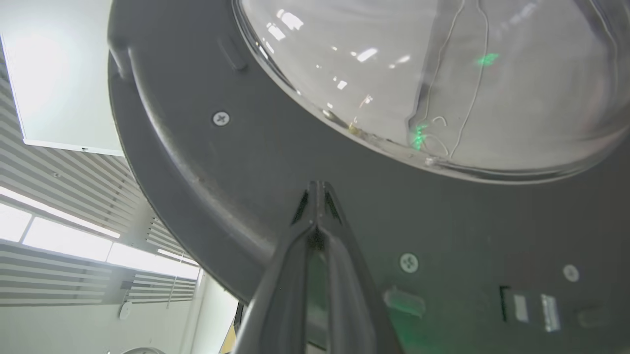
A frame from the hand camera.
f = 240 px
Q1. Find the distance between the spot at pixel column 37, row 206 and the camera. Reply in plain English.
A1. From the viewpoint of this photo, the spot at pixel column 37, row 206 is 115.2 centimeters away.

